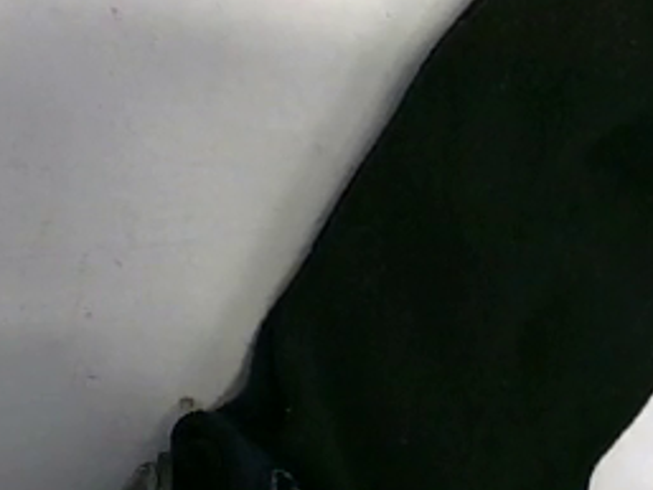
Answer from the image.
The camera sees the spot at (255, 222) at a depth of 15cm.
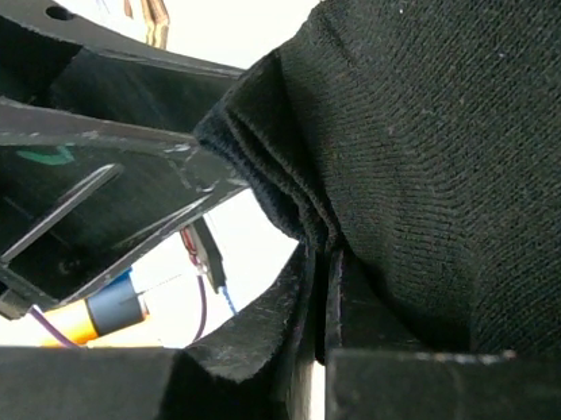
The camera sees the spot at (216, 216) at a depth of 40cm.
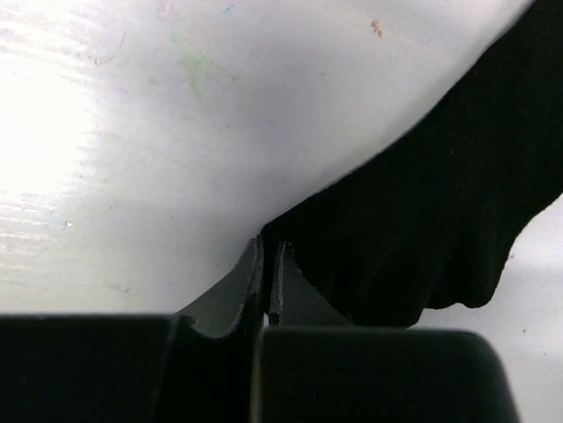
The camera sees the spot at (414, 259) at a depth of 18cm.
